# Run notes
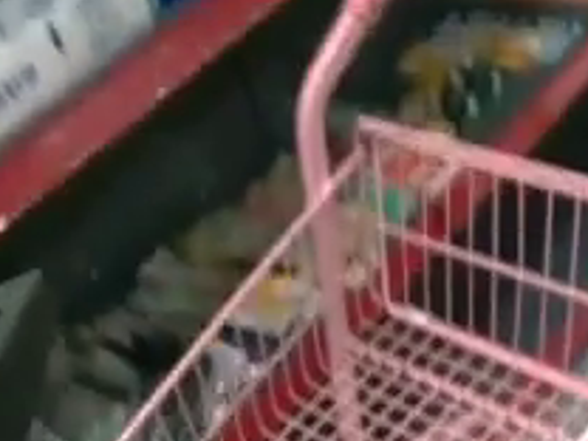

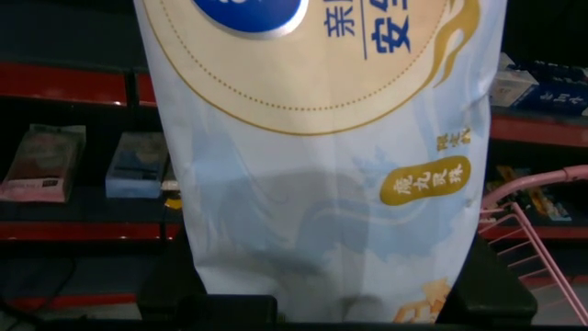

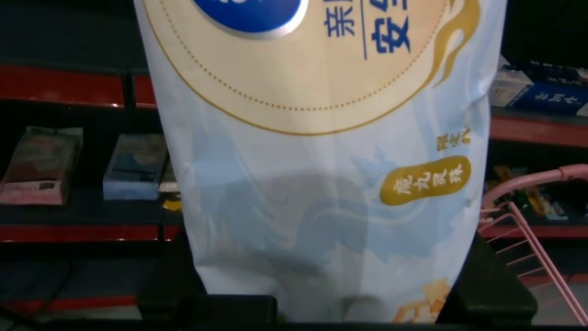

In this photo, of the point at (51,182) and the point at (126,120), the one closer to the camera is the point at (51,182).
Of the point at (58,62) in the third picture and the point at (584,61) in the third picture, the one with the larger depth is the point at (584,61) in the third picture.
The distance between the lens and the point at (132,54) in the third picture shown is thirty-nine centimetres.
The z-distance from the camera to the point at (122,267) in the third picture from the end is one hundred twenty-one centimetres.
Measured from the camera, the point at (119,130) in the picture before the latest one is seventy-eight centimetres away.
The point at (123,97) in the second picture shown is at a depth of thirty-eight centimetres.
